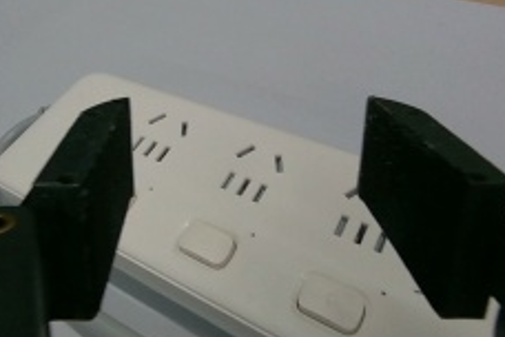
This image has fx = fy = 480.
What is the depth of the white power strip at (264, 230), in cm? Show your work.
True size ≈ 7.0 cm
Opposite edges: (213, 320), (315, 144)
Size in pixels = √((315 − 213)² + (320 − 144)²) = 203 px
Depth = focal length × true size / size in pixels = 480 × 7.0 / 203 = 16.6 cm
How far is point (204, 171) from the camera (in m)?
0.175
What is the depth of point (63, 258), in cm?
7.2
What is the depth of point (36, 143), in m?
0.202
